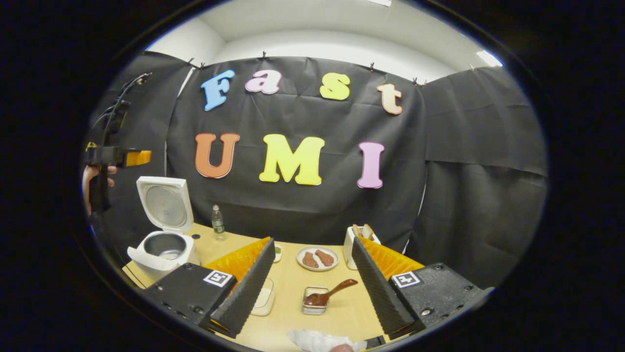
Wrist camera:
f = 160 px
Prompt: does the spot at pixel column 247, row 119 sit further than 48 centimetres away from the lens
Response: yes

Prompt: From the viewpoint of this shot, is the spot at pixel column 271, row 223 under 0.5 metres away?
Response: no

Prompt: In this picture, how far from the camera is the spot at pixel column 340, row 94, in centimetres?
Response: ~90.7 centimetres

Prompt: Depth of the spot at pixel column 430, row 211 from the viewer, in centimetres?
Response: ~86.1 centimetres

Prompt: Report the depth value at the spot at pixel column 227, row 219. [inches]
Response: ~32.2 inches

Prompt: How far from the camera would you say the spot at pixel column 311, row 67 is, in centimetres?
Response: ~86.4 centimetres

